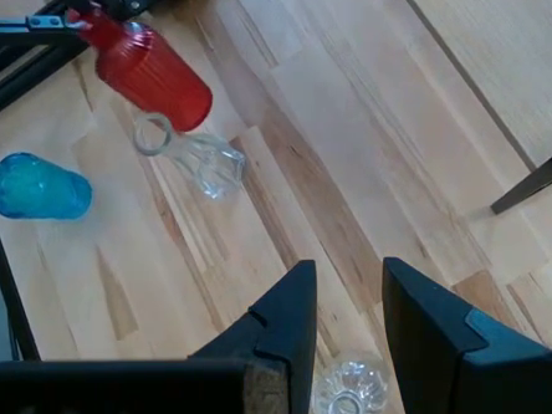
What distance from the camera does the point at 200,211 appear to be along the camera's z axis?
0.461 metres

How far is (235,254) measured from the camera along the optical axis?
0.441 meters

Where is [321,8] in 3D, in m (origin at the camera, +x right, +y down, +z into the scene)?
(0.052, -0.223, 0.450)

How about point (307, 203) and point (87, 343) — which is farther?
point (87, 343)

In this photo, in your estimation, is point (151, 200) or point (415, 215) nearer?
point (415, 215)

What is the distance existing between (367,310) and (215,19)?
0.377m

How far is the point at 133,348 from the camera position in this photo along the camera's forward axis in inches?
18.22

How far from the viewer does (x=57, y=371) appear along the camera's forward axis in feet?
0.119

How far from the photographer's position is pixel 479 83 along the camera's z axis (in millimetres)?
247

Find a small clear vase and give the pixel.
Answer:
(349, 393)

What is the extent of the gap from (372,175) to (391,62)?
123mm

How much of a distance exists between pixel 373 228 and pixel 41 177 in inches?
13.77

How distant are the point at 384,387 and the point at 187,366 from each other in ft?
1.254

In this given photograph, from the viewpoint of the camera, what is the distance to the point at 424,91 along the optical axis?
401 mm

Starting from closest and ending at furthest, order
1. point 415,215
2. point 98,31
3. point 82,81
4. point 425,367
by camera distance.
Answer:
point 425,367, point 98,31, point 415,215, point 82,81

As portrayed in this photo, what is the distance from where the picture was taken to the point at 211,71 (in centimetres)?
48.2

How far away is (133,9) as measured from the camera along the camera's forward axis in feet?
1.641

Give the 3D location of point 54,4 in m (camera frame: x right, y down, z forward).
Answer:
(-0.290, -0.266, 0.554)
